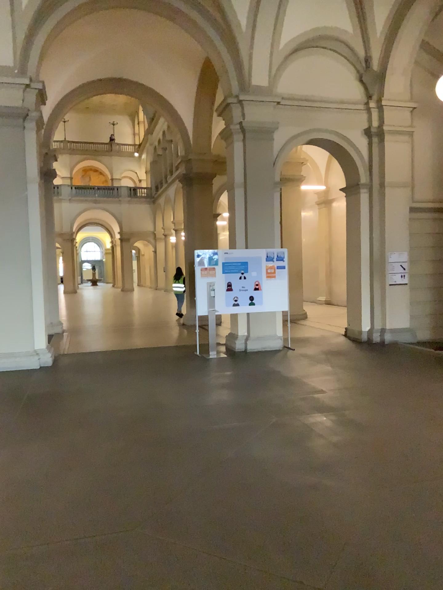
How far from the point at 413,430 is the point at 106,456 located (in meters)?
2.75

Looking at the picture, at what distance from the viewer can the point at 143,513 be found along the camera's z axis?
3.12 meters

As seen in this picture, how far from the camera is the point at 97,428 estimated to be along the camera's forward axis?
4.80m

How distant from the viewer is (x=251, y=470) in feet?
12.4

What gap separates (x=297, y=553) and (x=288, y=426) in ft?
6.90

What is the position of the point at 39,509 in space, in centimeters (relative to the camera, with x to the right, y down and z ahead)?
(-119, 145, 322)

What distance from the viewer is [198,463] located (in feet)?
12.9

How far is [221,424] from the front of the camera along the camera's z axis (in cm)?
488

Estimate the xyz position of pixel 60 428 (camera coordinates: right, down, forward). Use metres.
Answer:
(-1.57, 1.37, 4.80)

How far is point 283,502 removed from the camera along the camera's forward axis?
324 centimetres

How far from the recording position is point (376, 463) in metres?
3.82

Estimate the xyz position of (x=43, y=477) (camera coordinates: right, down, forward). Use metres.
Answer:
(-1.34, 1.43, 3.71)

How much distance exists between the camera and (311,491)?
133 inches

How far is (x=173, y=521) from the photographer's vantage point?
3027 millimetres
